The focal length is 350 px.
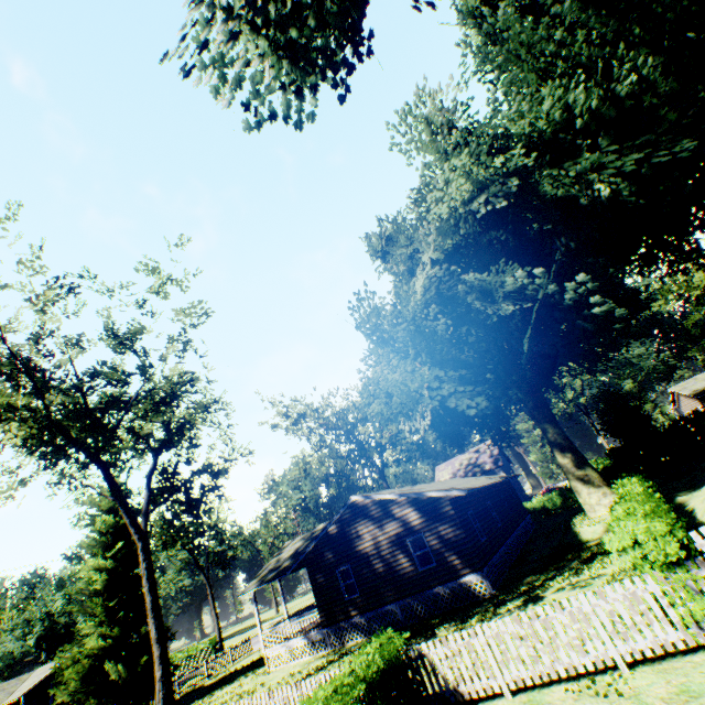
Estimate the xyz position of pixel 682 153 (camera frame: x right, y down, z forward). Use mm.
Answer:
(13812, -8324, 14758)

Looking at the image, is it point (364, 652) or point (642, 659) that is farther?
point (364, 652)

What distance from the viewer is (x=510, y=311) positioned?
17.0 meters

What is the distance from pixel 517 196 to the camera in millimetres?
18547

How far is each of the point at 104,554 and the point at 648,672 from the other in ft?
104

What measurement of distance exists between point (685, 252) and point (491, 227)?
48.7 ft

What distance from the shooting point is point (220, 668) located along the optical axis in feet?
97.4

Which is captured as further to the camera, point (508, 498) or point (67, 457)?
point (508, 498)

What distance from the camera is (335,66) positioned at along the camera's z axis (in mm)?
7172

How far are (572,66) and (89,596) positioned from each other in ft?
134

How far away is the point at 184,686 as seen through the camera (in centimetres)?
2708

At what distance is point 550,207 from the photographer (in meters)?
19.3

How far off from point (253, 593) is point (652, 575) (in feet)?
77.1

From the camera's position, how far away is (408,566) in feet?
61.2

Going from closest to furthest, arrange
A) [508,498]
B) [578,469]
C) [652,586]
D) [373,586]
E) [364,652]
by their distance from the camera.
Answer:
[652,586] → [364,652] → [373,586] → [578,469] → [508,498]

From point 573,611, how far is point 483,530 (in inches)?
531

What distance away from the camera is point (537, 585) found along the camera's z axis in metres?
14.8

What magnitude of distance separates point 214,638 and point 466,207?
2256 inches

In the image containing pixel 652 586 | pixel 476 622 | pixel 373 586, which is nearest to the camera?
pixel 652 586

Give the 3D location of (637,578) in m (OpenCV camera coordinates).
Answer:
(5.89, 4.68, 7.29)

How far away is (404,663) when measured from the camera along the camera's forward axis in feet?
28.6

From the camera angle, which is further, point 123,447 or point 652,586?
point 123,447

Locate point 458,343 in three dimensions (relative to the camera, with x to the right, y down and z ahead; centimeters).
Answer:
(634, -56, 2103)
